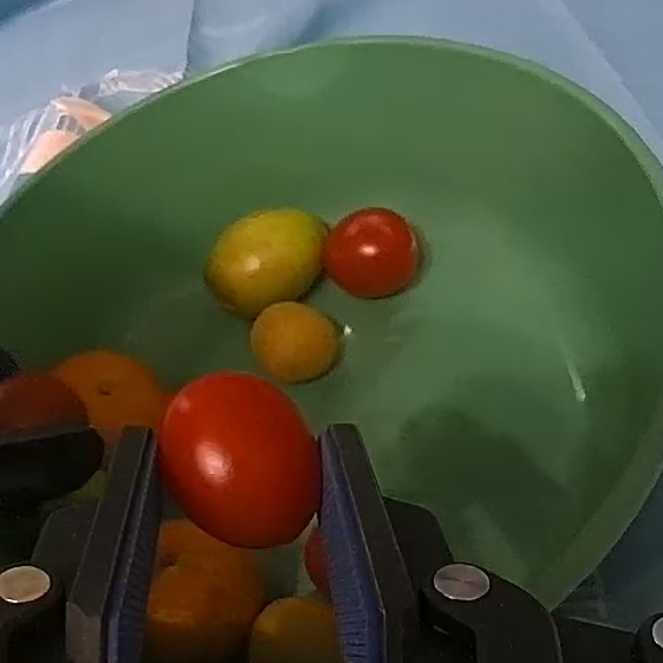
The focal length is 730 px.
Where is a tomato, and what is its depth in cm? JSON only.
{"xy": [240, 463], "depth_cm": 10.7}
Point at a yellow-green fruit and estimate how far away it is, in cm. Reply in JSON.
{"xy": [266, 255], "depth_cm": 24.6}
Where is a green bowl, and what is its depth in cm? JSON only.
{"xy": [515, 395], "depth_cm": 20.1}
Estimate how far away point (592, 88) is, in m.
0.30
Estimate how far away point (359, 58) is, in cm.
22.9
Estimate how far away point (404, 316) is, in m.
0.24
